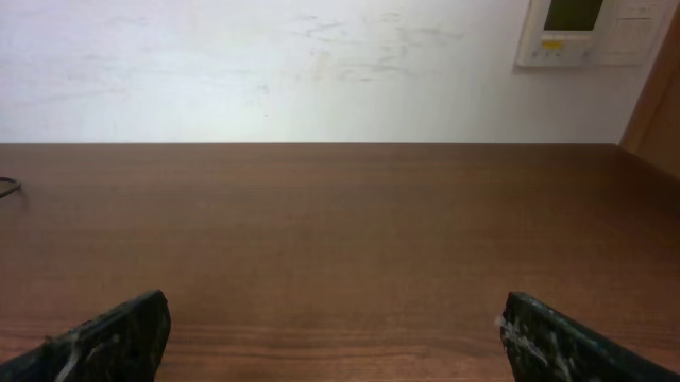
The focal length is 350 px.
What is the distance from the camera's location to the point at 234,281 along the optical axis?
0.33m

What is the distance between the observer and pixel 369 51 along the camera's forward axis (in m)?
0.55

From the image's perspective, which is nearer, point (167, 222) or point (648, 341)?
point (648, 341)

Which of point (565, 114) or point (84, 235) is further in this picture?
point (565, 114)

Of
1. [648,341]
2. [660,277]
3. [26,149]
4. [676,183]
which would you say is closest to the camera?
[648,341]

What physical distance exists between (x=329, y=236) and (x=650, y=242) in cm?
36.9

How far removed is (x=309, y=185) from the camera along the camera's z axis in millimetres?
493

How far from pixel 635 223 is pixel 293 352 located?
0.45 meters

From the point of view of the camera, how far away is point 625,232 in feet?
1.34

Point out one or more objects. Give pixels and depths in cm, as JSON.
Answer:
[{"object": "white wall", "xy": [265, 64], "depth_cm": 55.2}, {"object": "wall panel", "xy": [589, 31], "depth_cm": 53.2}]

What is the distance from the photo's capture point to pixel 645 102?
58.3 centimetres

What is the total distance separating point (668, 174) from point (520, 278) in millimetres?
416

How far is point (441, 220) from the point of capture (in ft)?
1.39

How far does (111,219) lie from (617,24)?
775 millimetres

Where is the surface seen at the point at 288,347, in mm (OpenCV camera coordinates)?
(-38, 125, 271)

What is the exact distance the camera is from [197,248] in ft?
1.22

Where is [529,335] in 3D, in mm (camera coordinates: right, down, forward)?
(46, 35, 83)

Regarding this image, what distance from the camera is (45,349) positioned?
6.2 centimetres
